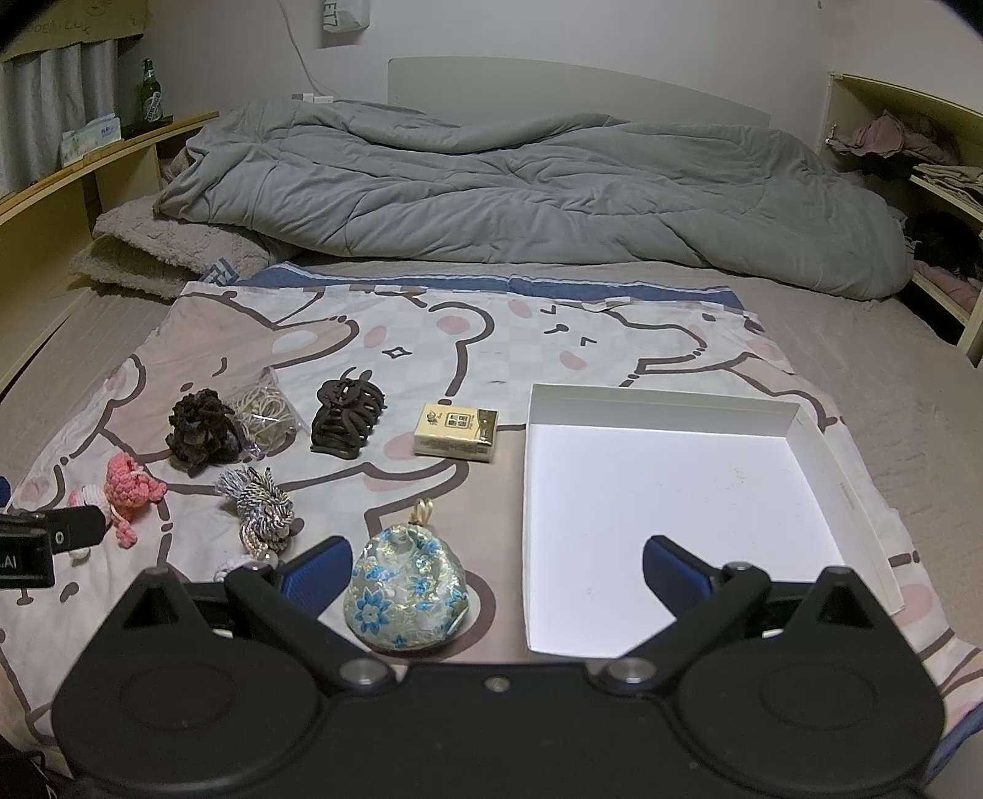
whats closer to the camera the yellow card box or the blue-flowered pouch
Looks like the blue-flowered pouch.

Where along the depth axis is the pink crocheted toy, counting from the camera in centimetres?
Somewhere near 33 cm.

Please tell me how long the yellow card box is. Measure in centimetres.
Estimated 8 cm.

Tell me the width of the yellow card box in the real world. Measure in centimetres.
I'd estimate 5 cm.

Range to the white box lid in centimetres?
Approximately 35 cm.

